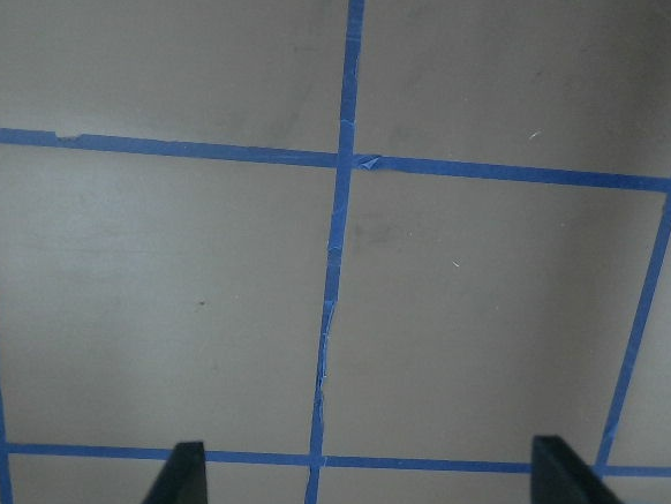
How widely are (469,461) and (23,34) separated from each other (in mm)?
442

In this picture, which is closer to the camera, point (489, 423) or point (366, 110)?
point (366, 110)

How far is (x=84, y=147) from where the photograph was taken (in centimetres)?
34.7

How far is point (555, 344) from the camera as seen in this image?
0.410 meters

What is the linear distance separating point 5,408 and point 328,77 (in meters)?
0.338

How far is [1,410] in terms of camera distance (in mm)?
395

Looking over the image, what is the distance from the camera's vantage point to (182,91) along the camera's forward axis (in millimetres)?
342

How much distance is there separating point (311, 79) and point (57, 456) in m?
0.342

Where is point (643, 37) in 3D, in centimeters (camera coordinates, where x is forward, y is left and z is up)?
(35.2, -20.0, 13.9)

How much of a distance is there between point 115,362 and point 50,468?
0.359 feet

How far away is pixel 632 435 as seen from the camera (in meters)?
0.438

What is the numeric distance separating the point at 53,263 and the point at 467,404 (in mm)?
323

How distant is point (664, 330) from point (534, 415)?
0.387ft

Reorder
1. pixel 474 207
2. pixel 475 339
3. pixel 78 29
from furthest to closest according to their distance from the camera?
1. pixel 475 339
2. pixel 474 207
3. pixel 78 29

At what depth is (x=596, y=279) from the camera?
39.7 cm

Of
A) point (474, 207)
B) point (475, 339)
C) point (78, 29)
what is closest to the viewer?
point (78, 29)

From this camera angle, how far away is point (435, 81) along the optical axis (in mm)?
351

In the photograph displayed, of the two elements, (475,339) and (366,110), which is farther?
(475,339)

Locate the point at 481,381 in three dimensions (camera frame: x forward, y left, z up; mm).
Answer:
(415, -113, -100)

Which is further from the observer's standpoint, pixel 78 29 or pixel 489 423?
pixel 489 423

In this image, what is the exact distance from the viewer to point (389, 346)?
0.402 m

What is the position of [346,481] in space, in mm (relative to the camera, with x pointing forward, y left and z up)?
(432, -9, -186)

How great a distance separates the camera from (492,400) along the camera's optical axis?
421mm
